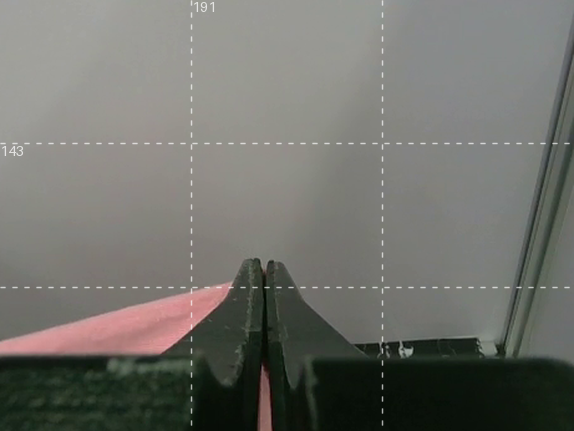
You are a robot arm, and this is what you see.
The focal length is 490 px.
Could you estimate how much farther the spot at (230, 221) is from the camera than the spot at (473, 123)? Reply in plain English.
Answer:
About 3.8 inches further away.
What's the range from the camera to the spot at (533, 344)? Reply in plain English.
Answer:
Somewhere near 28.8 inches.
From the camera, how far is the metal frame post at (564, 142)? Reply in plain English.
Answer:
21.8 inches from the camera.
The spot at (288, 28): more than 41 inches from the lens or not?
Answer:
no
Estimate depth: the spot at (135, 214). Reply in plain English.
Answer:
About 25.8 inches.
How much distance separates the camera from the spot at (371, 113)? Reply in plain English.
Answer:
22.0 inches.
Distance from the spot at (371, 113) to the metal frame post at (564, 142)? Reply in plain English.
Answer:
It's about 8.6 inches.
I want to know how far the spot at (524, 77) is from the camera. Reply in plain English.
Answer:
20.8 inches or so.
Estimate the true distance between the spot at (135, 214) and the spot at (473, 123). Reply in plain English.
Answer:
Close to 17.4 inches.
